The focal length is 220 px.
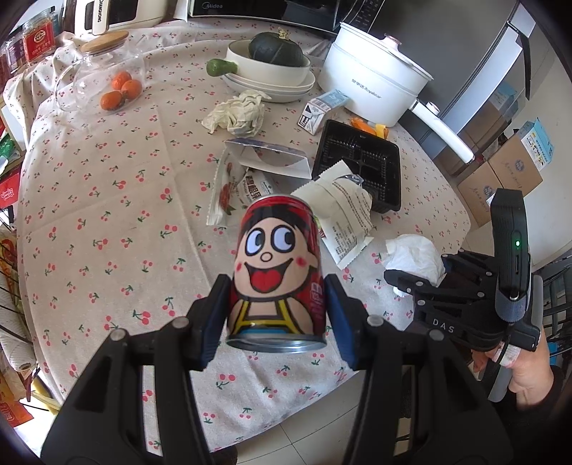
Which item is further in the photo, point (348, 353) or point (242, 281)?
point (242, 281)

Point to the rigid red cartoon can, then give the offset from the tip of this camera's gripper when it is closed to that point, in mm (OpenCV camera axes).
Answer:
(277, 272), offset (1, -14, -35)

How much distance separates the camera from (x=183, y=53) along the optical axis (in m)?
0.324

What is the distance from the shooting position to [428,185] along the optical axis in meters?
0.363

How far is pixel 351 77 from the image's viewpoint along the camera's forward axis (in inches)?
13.09

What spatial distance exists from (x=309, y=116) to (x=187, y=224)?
0.763 ft

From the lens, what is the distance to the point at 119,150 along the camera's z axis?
0.723 feet

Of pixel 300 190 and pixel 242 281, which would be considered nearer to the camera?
pixel 242 281

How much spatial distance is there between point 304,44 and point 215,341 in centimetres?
63.2

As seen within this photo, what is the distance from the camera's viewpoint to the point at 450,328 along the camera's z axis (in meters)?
0.108

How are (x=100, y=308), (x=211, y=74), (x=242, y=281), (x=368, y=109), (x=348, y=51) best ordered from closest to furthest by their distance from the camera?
(x=242, y=281) < (x=100, y=308) < (x=211, y=74) < (x=348, y=51) < (x=368, y=109)

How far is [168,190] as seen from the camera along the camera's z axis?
21.6cm

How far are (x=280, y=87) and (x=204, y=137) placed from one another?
0.142 m

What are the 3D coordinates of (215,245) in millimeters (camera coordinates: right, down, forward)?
(-58, 20, 205)

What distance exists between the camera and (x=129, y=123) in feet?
0.803

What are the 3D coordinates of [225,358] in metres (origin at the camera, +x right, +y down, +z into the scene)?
(-0.043, 0.112, 0.158)

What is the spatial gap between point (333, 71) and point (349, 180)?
11.79 inches

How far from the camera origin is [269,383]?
0.510 ft
